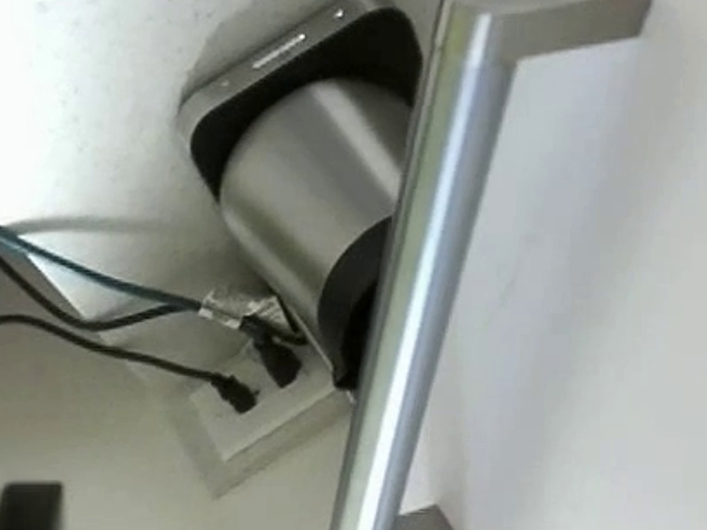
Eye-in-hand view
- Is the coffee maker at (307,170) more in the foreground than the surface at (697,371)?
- nope
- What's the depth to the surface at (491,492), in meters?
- 0.320 meters
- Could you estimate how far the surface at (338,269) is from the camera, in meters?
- 0.791 meters
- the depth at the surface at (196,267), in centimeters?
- 97.9 centimeters
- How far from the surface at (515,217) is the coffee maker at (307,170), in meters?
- 0.564 meters
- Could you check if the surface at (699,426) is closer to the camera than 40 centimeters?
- yep
